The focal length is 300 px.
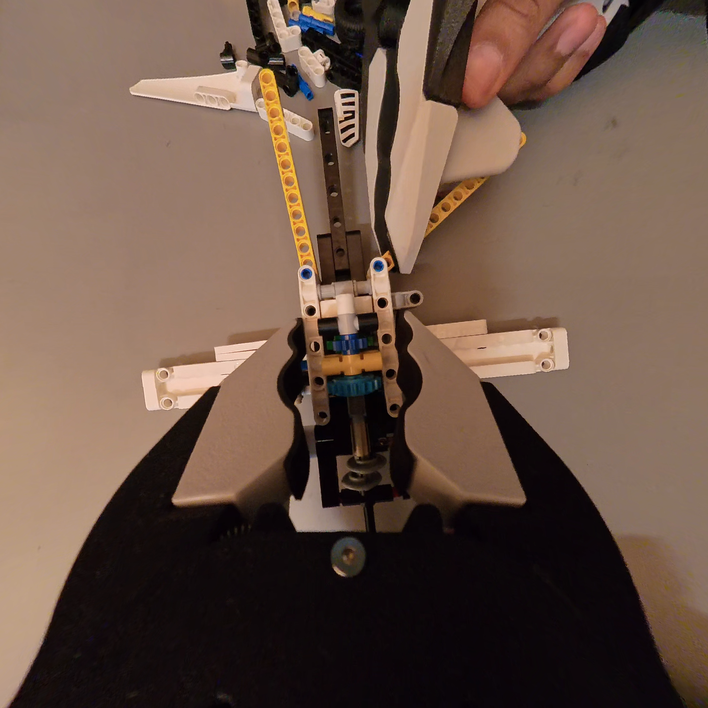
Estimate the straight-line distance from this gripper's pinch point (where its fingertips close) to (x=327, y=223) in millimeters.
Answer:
75

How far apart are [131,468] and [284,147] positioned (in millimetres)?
193

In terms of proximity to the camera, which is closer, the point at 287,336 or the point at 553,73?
the point at 287,336

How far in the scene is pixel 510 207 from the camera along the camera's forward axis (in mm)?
181

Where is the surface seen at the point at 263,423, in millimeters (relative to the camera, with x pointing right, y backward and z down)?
(-24, -80, 19)

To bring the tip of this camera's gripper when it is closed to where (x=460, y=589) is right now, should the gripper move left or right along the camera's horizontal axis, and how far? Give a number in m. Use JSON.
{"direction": "right", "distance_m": 0.017}

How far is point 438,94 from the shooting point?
104 millimetres

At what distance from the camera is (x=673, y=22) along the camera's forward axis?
190mm

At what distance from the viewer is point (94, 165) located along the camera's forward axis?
190 mm

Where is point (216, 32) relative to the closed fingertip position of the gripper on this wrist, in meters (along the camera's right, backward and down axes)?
(-0.092, -0.045, -0.199)

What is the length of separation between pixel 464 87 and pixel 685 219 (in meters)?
0.171

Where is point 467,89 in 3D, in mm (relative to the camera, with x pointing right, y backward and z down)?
(43, -111, -99)

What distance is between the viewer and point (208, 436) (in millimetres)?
76

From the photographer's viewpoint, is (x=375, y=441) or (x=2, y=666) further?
(x=2, y=666)

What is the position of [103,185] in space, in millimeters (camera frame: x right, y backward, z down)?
(-159, -189, -107)

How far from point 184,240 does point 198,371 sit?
0.275 feet

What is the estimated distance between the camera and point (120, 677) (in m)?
0.038

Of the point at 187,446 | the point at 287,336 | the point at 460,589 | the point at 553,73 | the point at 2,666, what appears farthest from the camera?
the point at 2,666

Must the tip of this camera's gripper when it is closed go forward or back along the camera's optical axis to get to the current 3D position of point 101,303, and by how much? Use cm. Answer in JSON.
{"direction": "forward", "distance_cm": 2.8}

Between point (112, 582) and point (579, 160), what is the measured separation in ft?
0.897

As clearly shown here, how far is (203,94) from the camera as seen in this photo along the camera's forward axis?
184 millimetres

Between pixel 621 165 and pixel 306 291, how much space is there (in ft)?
0.691

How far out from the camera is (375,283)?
133mm

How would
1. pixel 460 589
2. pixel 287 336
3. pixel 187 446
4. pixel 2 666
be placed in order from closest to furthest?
pixel 460 589 → pixel 187 446 → pixel 287 336 → pixel 2 666

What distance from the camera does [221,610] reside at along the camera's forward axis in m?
0.044

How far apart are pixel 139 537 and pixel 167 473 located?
14 mm
